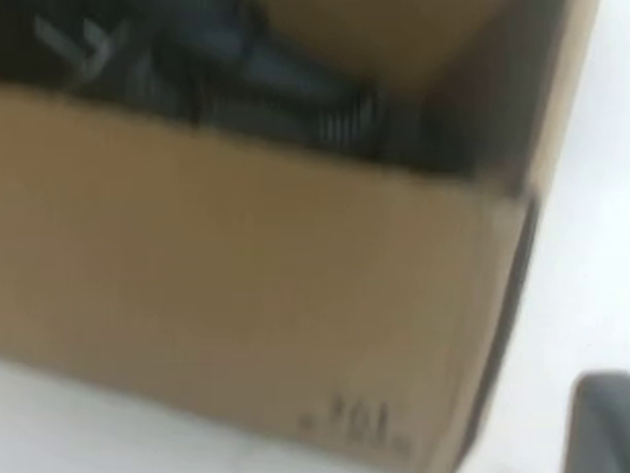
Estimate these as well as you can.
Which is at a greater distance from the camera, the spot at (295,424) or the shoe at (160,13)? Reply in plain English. Measured from the camera, the farther of the spot at (295,424) and the shoe at (160,13) is the shoe at (160,13).
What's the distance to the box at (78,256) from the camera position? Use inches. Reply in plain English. From the lens, the box at (78,256) is about 15.0 inches away.
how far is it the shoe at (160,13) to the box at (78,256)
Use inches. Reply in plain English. Between the shoe at (160,13) and the box at (78,256), the distance is 5.5 inches.
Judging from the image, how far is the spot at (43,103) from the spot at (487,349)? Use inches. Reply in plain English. distance from the spot at (43,103) to the spot at (487,349) is roughly 5.8 inches
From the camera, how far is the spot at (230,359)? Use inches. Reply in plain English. In camera coordinates, the spot at (230,359) has a depth of 15.5 inches.
